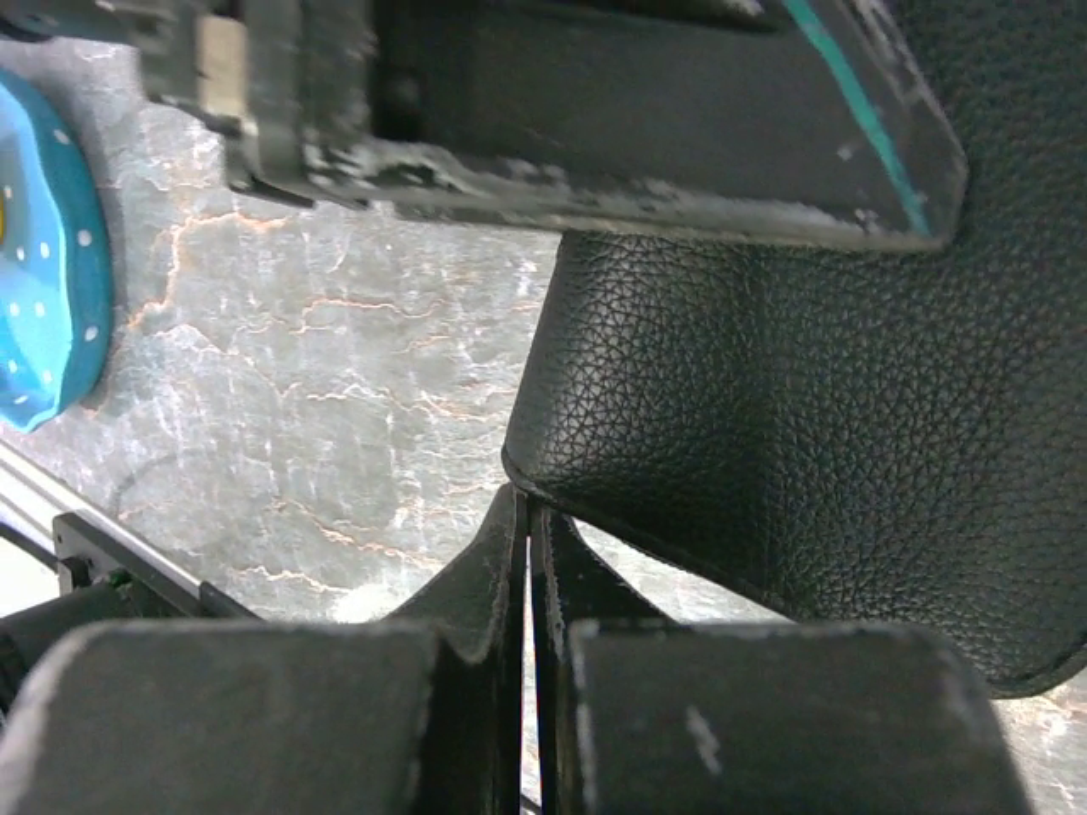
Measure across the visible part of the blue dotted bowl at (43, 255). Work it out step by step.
Real size ≈ 14.8 cm
Opposite edges: (56, 114), (56, 415)
Size in the image = 415 - 114 = 301 px
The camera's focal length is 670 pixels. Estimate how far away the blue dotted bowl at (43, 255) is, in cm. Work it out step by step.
Distance from the camera = focal length × real size / size in the image = 670 × 14.8 / 301 = 32.9 cm
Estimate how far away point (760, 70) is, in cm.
7.9
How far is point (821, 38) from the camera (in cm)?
7.9
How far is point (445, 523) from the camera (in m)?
0.230
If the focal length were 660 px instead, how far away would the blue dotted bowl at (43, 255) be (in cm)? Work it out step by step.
Distance from the camera = focal length × real size / size in the image = 660 × 14.8 / 301 = 32.5 cm
